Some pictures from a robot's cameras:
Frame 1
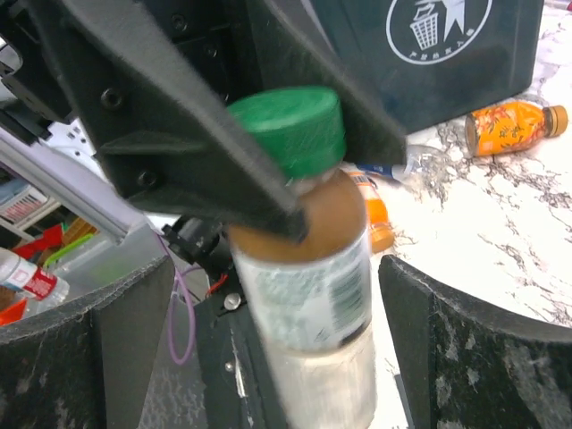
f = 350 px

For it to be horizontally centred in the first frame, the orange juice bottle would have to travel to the left.
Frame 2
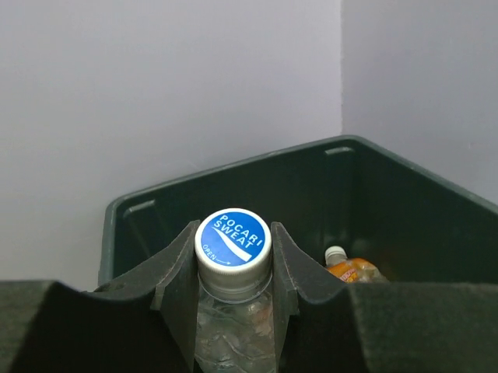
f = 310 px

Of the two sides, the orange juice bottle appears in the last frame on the right.
